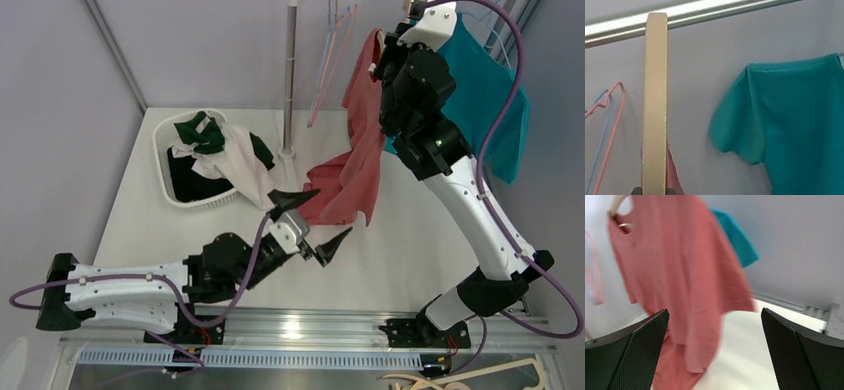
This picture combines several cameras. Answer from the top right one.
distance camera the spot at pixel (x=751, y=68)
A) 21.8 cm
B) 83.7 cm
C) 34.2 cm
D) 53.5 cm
D) 53.5 cm
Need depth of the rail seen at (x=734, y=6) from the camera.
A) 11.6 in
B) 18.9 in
A) 11.6 in
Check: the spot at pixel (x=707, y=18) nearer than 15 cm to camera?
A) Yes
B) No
B) No
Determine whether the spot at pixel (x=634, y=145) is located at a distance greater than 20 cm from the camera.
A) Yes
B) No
A) Yes
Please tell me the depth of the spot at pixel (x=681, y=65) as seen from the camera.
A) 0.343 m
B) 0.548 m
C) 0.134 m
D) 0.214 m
B) 0.548 m
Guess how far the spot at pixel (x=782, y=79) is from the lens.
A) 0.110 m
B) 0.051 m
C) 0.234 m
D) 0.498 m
D) 0.498 m
